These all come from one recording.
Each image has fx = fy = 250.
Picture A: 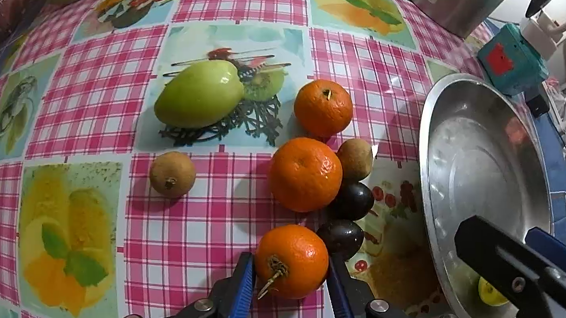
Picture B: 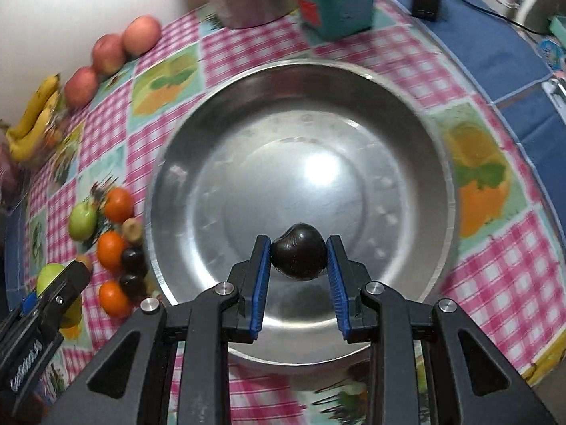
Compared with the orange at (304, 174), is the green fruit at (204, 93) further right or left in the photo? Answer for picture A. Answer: left
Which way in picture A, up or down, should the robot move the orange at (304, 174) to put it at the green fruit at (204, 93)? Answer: up
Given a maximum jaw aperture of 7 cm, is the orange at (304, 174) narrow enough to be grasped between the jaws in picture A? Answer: yes
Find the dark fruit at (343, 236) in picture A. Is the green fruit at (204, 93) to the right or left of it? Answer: left
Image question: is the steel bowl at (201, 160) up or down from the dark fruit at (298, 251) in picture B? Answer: up
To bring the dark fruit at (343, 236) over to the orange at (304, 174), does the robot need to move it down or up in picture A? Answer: up
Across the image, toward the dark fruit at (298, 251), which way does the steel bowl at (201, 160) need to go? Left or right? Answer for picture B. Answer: right
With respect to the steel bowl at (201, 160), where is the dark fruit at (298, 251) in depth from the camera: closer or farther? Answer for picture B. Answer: closer
